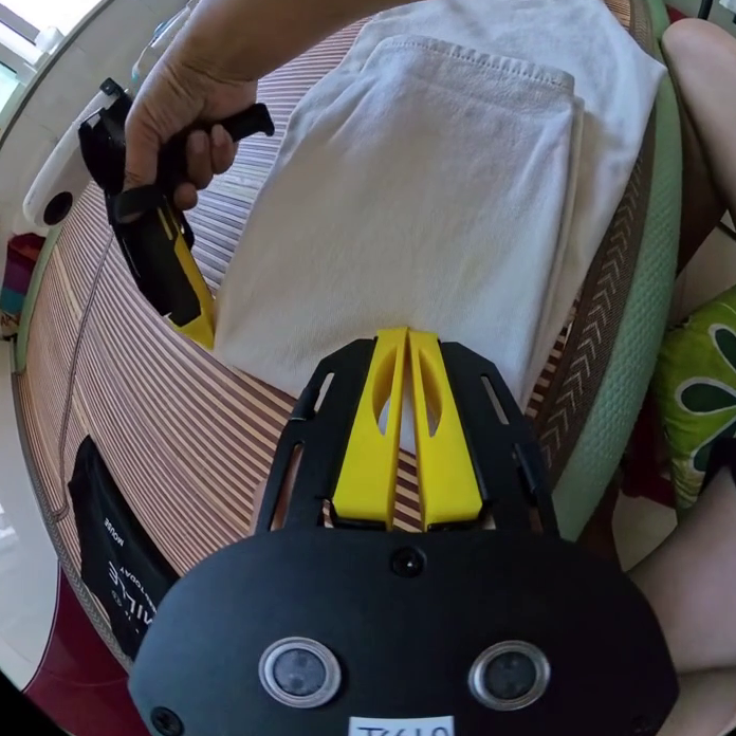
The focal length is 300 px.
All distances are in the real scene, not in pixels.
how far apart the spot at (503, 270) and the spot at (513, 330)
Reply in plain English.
Approximately 1.9 in.
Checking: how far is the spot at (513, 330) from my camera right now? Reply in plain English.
Somewhere near 7.7 in.
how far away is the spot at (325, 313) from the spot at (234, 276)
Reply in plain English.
3.7 in or so.
